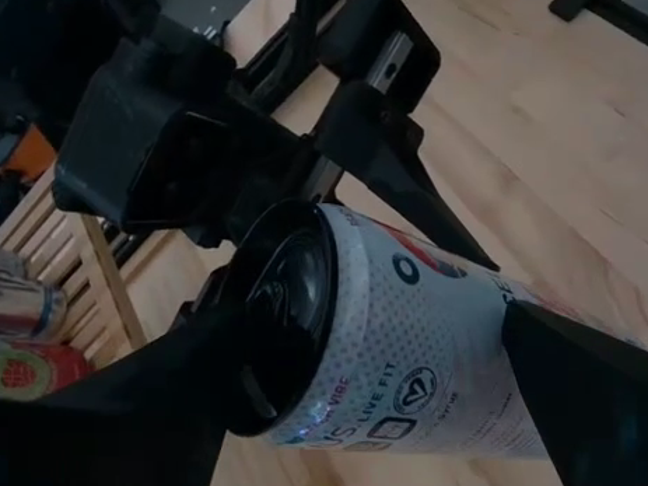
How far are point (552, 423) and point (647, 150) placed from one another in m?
0.357

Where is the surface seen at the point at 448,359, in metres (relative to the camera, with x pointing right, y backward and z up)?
(0.027, -0.097, -0.025)

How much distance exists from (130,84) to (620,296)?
0.356 m

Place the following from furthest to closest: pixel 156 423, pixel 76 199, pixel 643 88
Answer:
1. pixel 643 88
2. pixel 76 199
3. pixel 156 423

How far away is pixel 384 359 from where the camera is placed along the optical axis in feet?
0.289

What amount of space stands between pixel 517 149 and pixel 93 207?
36.1 cm

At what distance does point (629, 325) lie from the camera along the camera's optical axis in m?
0.327

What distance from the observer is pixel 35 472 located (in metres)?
0.042

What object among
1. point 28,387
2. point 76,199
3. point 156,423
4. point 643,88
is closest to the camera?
point 156,423

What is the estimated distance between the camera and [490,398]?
0.105 m

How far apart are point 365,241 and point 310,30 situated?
0.486 m

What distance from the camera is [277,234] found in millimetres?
110

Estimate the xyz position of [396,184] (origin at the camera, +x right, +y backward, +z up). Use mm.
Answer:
(27, -164, 21)

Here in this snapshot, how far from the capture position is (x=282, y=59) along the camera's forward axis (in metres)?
0.543

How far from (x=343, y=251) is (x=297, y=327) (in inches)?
0.73

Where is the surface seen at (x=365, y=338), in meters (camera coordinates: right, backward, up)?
(0.008, -0.086, -0.018)

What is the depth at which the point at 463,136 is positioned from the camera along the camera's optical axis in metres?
0.433

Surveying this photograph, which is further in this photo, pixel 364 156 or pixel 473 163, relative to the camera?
pixel 473 163

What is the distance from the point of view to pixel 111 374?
68 mm

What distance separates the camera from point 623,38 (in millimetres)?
381

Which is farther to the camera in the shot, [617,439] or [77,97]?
[77,97]

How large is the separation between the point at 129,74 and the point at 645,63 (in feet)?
1.346
